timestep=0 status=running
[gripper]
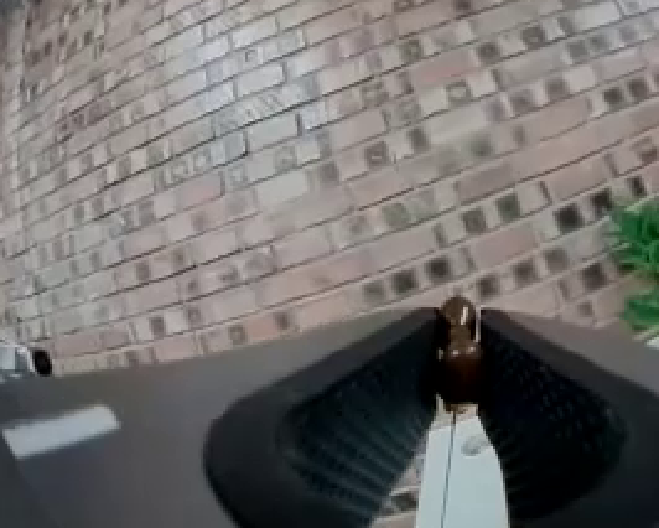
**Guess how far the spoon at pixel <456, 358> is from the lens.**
10.2cm

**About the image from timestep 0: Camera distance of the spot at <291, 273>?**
77.6cm

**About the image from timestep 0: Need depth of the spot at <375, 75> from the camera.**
67.3cm

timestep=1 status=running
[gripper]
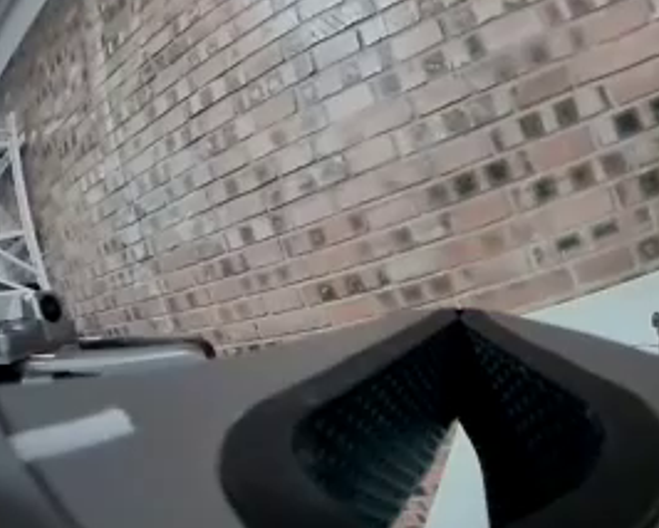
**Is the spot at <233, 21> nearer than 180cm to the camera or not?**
yes

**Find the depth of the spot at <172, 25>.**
95.1cm

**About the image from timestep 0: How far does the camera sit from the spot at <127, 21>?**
87.9cm

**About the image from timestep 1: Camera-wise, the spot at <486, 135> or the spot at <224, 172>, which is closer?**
the spot at <486, 135>

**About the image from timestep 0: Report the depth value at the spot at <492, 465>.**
54.3cm

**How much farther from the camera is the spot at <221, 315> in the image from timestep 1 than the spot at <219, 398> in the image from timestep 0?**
107.4cm

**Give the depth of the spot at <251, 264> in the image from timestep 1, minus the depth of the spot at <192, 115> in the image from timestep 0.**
19.4cm

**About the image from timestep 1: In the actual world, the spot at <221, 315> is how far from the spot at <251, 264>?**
22.0cm

